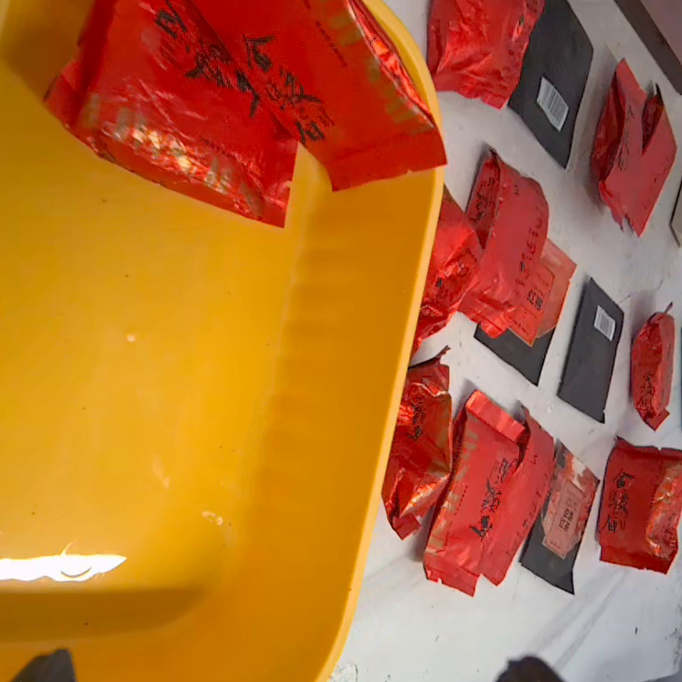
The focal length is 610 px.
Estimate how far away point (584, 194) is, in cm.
44.7
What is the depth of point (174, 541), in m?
0.249
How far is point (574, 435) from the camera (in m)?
0.474
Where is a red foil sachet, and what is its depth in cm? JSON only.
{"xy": [149, 95], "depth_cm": 19.9}
